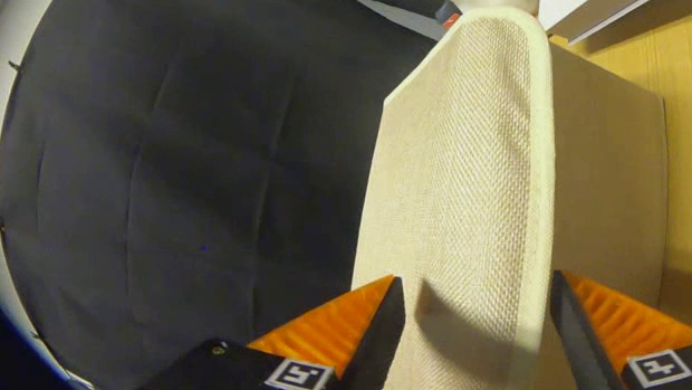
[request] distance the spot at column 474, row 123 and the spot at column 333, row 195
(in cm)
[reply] 84.7 centimeters.
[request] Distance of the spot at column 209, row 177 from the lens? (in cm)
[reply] 93.4 centimeters.
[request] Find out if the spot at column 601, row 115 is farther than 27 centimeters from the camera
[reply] No.
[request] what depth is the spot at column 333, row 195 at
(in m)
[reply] 0.988 meters.
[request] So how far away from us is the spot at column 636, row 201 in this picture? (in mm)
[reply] 171 millimeters.
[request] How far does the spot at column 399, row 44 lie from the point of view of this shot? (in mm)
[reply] 983 millimeters.
